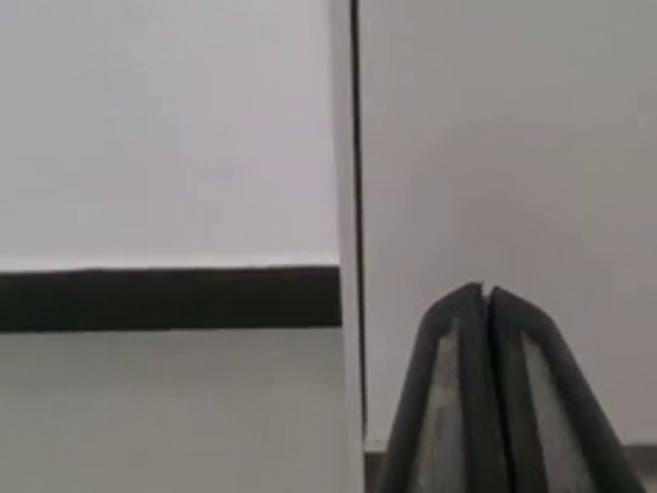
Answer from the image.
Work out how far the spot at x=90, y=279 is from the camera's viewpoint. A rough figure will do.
around 967 millimetres

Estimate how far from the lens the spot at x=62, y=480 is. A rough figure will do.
around 868 millimetres

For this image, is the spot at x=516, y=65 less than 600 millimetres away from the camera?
yes

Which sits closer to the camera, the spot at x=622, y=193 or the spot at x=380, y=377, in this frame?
the spot at x=622, y=193

